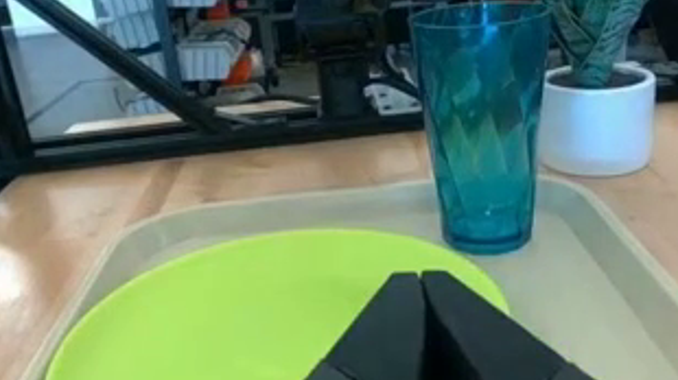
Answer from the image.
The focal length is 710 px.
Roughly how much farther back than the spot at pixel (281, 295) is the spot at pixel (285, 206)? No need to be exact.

113 mm

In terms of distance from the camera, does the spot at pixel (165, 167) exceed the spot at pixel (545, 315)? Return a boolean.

True

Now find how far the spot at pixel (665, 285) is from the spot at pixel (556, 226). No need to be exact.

116 mm

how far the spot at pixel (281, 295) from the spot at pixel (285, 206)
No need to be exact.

124 mm

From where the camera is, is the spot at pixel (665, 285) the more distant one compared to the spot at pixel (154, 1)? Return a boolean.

False

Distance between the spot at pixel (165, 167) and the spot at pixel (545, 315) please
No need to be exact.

413 mm

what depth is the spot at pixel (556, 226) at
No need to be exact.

492 mm

